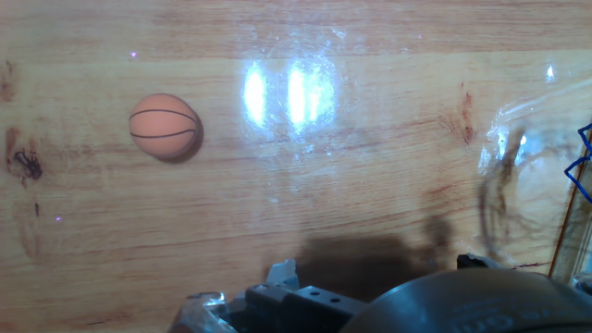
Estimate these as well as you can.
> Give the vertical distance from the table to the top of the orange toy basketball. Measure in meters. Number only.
0.060
